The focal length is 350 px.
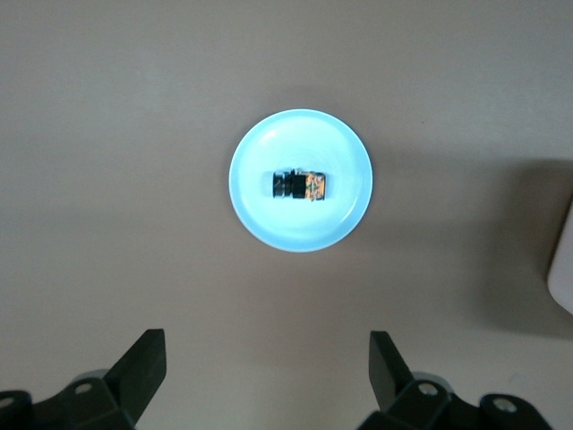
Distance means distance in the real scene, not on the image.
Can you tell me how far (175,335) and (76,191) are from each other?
0.253m

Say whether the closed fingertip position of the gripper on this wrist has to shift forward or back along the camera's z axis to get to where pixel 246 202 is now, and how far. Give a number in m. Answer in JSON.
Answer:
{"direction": "forward", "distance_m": 0.301}

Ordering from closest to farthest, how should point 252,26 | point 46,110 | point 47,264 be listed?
point 252,26
point 46,110
point 47,264

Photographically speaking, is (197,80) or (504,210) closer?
(197,80)

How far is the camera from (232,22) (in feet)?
1.380

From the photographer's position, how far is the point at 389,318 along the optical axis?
514 mm

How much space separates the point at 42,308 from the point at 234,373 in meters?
0.307

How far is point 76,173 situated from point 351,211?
1.236ft

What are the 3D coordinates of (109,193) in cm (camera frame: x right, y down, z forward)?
(-24.8, -3.6, 47.6)

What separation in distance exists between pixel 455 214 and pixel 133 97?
454 millimetres

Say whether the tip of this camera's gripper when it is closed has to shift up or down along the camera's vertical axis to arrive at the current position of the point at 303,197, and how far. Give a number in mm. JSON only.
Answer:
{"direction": "up", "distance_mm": 89}

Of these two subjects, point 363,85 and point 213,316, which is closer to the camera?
point 363,85

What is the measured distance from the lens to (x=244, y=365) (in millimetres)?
538

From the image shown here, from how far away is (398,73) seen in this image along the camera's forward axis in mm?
431

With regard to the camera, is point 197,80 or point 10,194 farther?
point 10,194

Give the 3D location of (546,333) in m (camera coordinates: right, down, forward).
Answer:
(0.385, 0.172, 0.515)

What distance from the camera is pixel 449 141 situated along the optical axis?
45.0cm

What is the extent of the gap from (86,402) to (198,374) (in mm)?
495

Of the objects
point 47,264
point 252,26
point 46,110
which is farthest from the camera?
point 47,264

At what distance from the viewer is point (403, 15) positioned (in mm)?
415

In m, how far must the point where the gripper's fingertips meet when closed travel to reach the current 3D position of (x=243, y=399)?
0.456

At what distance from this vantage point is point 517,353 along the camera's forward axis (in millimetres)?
524

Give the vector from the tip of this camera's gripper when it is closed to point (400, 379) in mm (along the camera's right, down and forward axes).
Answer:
(48, -9, -49)

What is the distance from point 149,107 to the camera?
0.447m

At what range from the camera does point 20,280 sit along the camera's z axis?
51.1cm

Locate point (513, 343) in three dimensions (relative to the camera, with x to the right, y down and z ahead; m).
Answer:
(0.339, 0.188, 0.520)

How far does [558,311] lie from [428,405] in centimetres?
54.7
